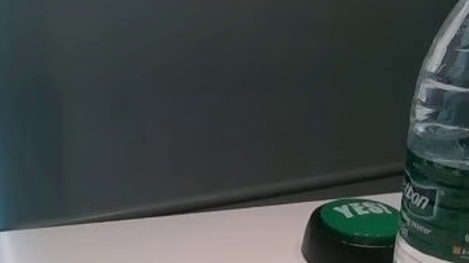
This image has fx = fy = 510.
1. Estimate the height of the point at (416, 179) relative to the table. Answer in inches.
4.1 in
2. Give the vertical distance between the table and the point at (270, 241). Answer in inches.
0.0 in
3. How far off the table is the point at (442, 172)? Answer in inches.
4.4 in
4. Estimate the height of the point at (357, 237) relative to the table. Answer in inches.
1.3 in
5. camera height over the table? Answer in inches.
8.3 in
